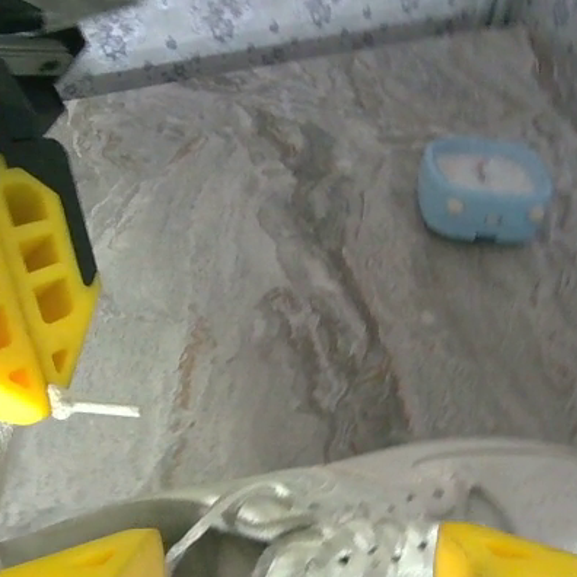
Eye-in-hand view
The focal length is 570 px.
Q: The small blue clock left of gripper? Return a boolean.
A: false
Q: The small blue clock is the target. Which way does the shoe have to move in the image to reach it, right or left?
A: right
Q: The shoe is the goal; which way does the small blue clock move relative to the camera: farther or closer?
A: closer
